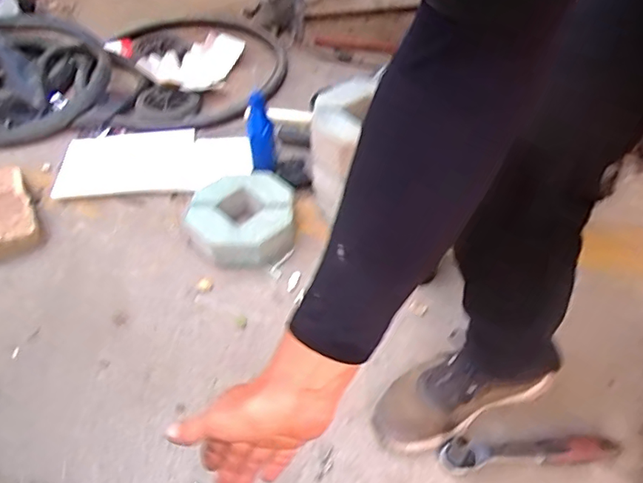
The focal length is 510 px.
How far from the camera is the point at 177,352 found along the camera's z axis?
0.808 m

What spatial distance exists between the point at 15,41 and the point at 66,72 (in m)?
0.135

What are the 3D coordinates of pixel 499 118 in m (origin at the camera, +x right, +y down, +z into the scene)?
(0.105, -0.072, 0.306)

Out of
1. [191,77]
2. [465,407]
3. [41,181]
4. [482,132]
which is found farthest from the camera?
[191,77]

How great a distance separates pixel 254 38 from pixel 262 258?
825 mm

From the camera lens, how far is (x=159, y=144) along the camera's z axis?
1.147 metres

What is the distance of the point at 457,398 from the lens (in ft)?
2.250

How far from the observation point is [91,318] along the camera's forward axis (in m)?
0.836

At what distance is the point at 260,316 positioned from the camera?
85.1 centimetres

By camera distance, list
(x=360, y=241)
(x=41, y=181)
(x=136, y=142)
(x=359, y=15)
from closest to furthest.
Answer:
(x=360, y=241) < (x=41, y=181) < (x=136, y=142) < (x=359, y=15)

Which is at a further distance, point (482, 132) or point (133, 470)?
point (133, 470)

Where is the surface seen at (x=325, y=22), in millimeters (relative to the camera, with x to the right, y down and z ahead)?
(12, -673, 1560)

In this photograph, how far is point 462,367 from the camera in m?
0.692

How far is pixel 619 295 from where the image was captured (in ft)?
2.865

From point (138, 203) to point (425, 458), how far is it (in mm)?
719

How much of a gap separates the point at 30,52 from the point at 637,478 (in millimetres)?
1473

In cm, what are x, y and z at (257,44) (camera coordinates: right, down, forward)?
(-18.4, -56.4, 144.1)

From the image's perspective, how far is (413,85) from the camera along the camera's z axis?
0.302m

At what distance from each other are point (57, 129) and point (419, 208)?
3.636ft

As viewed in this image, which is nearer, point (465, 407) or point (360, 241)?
point (360, 241)

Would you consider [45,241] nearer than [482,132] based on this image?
No

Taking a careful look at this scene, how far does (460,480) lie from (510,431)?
0.336 feet

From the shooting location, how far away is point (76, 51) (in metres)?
1.338
